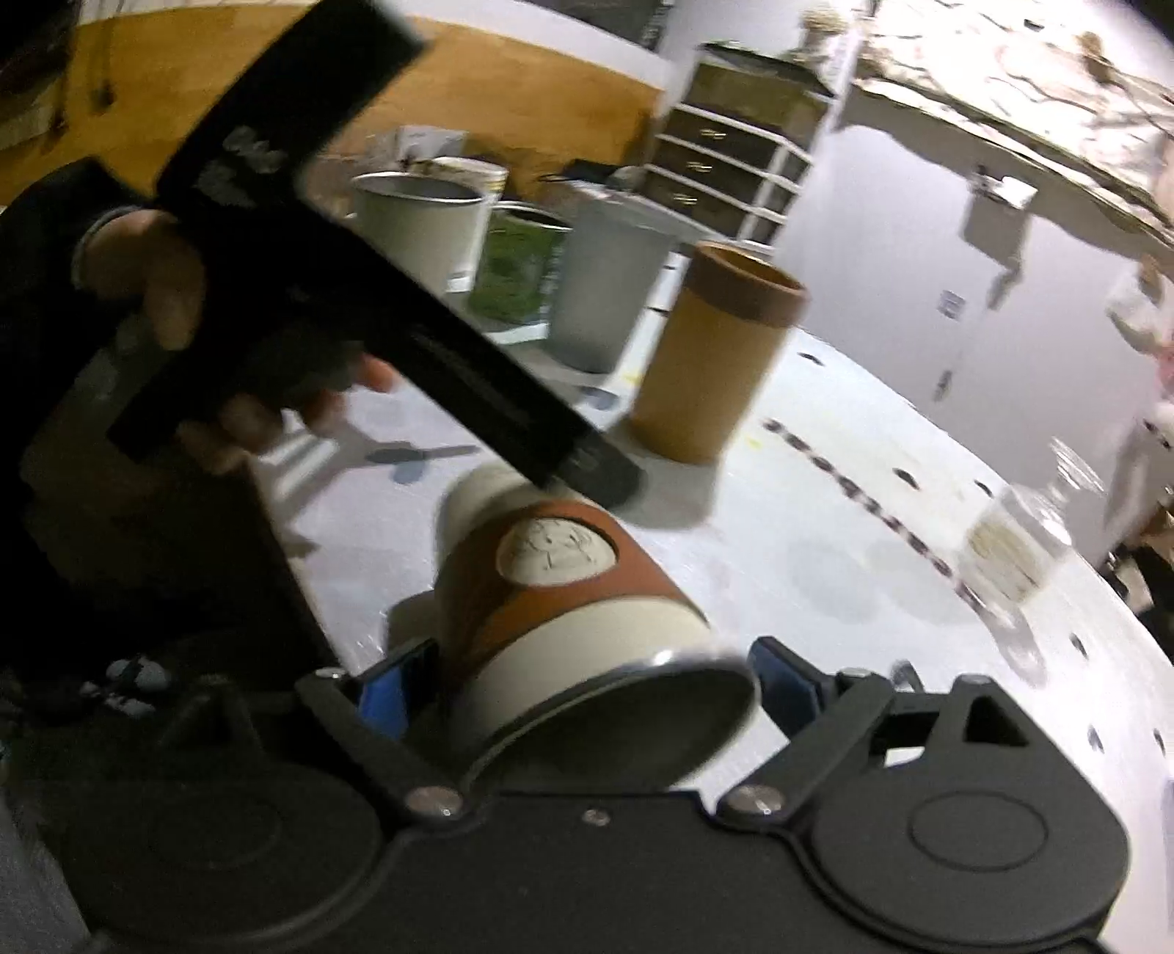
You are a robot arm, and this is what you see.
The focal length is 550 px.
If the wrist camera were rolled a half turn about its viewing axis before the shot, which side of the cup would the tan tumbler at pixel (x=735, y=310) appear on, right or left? left
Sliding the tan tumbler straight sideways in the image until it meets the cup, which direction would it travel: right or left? left
